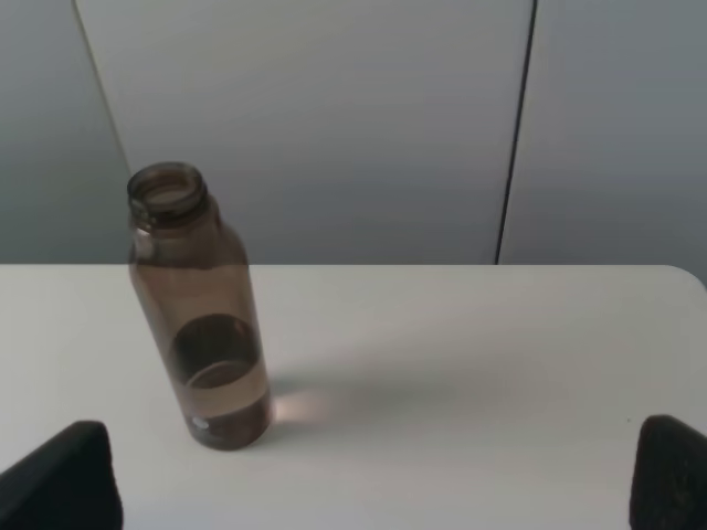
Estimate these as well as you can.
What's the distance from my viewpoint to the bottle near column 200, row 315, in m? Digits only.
0.389

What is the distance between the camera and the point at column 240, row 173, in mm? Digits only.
720

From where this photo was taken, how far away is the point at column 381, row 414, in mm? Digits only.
509

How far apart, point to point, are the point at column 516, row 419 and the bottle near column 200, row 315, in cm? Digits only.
25.6

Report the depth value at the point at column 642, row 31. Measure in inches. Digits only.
23.1

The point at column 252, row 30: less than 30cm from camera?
no

